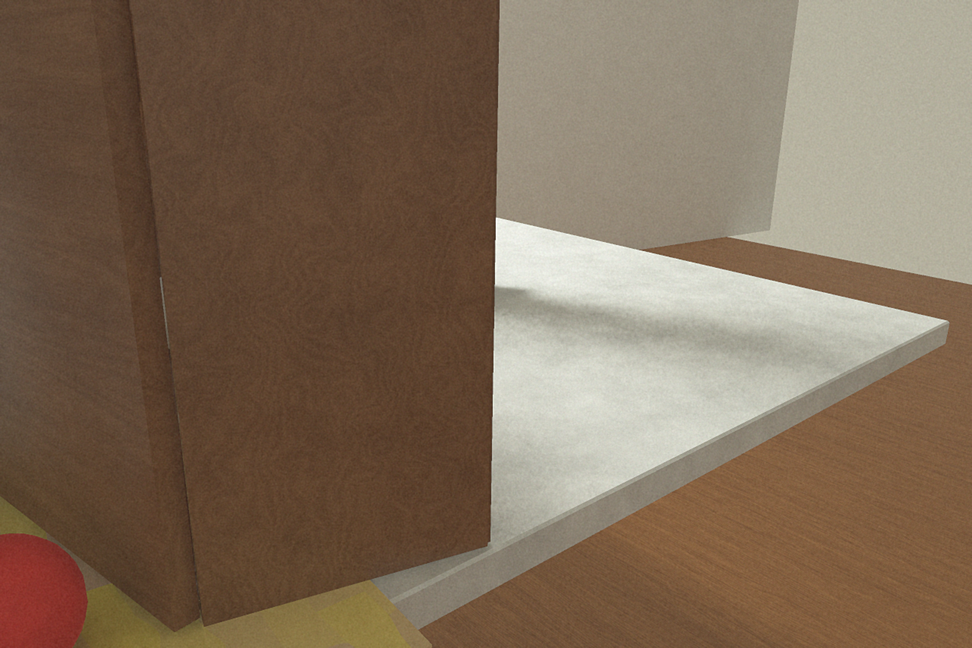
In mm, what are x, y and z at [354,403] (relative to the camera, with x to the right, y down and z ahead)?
(-65, 39, 403)

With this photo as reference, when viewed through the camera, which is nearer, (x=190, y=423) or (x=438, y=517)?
(x=190, y=423)

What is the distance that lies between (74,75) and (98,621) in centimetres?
26.2

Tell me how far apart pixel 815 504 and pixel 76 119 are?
215.5cm

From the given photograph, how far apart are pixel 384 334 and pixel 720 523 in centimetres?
183.1

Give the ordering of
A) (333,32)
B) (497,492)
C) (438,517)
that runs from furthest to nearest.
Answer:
(497,492) > (438,517) > (333,32)

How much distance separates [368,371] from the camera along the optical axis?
402 mm

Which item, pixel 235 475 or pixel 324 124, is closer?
pixel 324 124

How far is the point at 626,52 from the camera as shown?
14.577 ft

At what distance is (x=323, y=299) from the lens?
380mm

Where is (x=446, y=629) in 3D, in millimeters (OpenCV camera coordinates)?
(-80, 624, 1654)

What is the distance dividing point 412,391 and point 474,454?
2.24 inches

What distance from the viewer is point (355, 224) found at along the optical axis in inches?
14.82

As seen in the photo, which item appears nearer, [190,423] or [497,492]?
[190,423]

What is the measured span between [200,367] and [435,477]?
5.56 inches

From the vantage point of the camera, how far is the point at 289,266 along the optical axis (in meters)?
0.368

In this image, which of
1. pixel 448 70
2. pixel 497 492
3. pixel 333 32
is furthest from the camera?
pixel 497 492

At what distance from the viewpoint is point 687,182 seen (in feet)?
16.299

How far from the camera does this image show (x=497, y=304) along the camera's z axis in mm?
927

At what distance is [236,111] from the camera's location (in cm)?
33.8

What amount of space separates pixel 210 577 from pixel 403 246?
0.186 meters

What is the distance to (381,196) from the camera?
1.241ft

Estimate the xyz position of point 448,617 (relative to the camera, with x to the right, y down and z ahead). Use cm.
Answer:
(-7.8, 61.2, 169.0)
